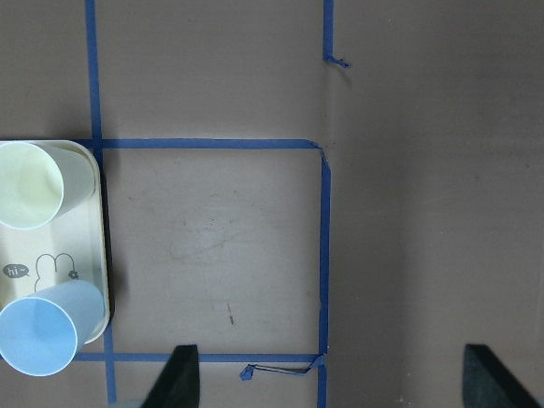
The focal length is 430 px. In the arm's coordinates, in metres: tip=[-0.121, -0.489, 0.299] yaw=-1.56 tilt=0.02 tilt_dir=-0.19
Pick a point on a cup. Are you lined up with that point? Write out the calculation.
Cup: at (47, 326)
Where the gripper would land: (314, 225)
Gap right in the image ≈ -0.282 m
Gap up in the image ≈ -0.096 m
Image right, in the arm's axes = (cos(yaw), sin(yaw)) = (cos(-1.56), sin(-1.56)) = (0.011, -1.000)
Image up, in the arm's axes = (-sin(yaw), cos(yaw)) = (1.000, 0.011)
Move = gap right * image right + gap up * image up = -0.282 * (0.011, -1.000) + (-0.096) * (1.000, 0.011) = (-0.099, 0.281) m
Target = tip + move = (-0.121, -0.489) + (-0.099, 0.281) = (-0.220, -0.208) m
Distance to move = sqrt((-0.099)^2 + 0.281^2) = 0.298 m
Lined up (within 0.02 m)? 0.298 >= 0.02, so no
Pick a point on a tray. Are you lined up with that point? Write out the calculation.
Tray: at (52, 254)
Where the gripper would land: (314, 225)
Gap right in the image ≈ -0.285 m
Gap up in the image ≈ -0.025 m
Image right, in the arm's axes = (cos(yaw), sin(yaw)) = (cos(-1.56), sin(-1.56)) = (0.011, -1.000)
Image up, in the arm's axes = (-sin(yaw), cos(yaw)) = (1.000, 0.011)
Move = gap right * image right + gap up * image up = -0.285 * (0.011, -1.000) + (-0.025) * (1.000, 0.011) = (-0.028, 0.285) m
Target = tip + move = (-0.121, -0.489) + (-0.028, 0.285) = (-0.149, -0.204) m
Distance to move = sqrt((-0.028)^2 + 0.285^2) = 0.286 m
Lined up (within 0.02 m)? 0.286 >= 0.02, so no
